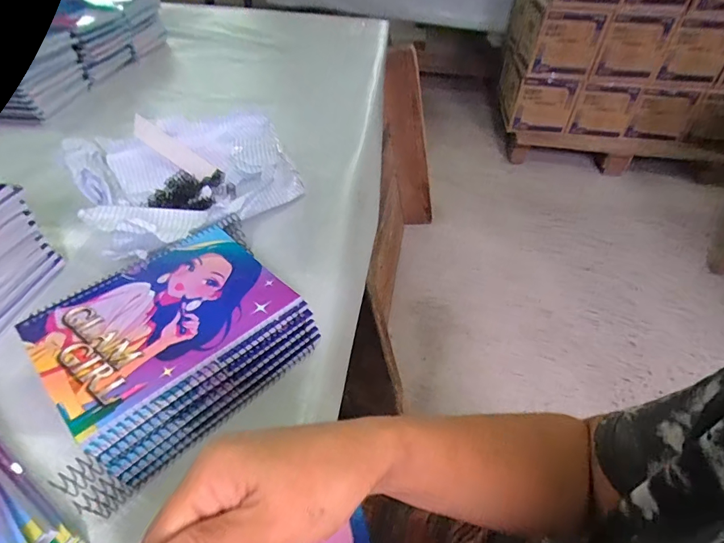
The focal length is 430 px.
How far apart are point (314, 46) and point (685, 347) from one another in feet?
5.026

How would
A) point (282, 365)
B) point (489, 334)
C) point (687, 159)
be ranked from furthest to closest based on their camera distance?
1. point (687, 159)
2. point (489, 334)
3. point (282, 365)

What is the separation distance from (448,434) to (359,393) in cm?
78.0

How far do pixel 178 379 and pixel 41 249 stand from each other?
27.1cm

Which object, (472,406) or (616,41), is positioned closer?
(472,406)

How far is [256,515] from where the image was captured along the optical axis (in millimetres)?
185

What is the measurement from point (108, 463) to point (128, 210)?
1.076 feet

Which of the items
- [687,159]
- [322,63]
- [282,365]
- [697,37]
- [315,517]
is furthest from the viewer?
[687,159]

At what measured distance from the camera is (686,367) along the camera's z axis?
137.9 cm

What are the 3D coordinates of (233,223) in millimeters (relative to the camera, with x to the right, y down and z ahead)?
(-147, -55, 489)

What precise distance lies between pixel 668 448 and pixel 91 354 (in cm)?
40.6

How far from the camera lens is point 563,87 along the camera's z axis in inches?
80.77

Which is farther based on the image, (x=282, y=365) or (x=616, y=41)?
(x=616, y=41)

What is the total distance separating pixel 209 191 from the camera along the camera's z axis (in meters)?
0.593

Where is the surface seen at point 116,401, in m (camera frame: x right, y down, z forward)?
(-0.181, 0.096, 0.315)

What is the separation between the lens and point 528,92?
6.962 feet

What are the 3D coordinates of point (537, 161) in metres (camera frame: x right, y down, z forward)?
(0.927, -0.583, 2.260)

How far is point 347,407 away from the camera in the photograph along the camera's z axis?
3.280 ft

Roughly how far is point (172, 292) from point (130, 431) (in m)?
0.128

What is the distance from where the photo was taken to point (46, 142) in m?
0.777

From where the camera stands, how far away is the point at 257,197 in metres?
0.528

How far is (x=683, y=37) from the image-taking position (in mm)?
1888

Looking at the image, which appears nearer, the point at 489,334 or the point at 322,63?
the point at 322,63
